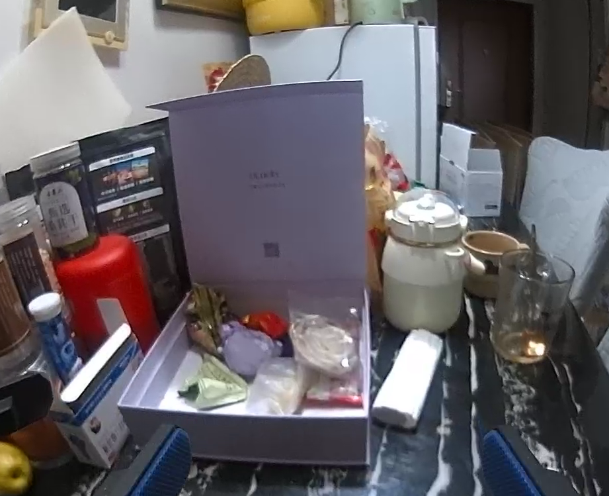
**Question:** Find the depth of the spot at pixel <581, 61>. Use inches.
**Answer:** Around 93.6in.

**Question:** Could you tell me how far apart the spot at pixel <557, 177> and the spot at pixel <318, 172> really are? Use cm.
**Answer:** Around 59.1cm, point to point.

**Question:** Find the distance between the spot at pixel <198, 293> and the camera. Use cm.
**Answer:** It's 44.8cm away.

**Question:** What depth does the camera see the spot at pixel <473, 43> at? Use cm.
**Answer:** Maybe 324.9cm.

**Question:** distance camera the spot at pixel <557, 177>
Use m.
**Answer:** 0.733m.

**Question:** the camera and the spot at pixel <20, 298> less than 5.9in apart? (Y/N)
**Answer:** N

